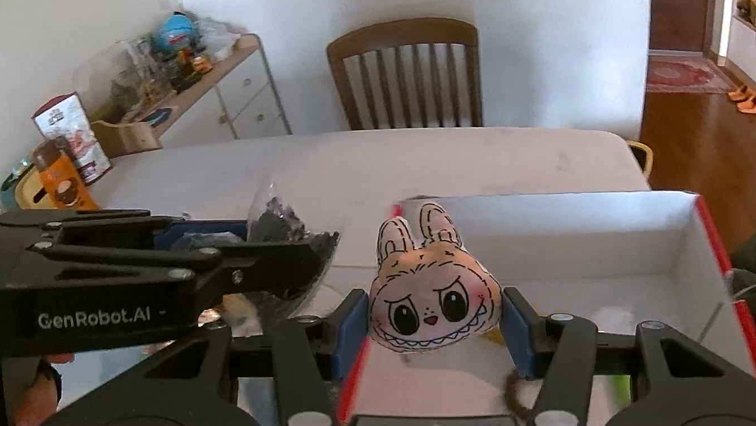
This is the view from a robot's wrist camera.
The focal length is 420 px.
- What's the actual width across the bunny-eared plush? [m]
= 0.041
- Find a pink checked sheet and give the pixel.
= pink checked sheet not visible
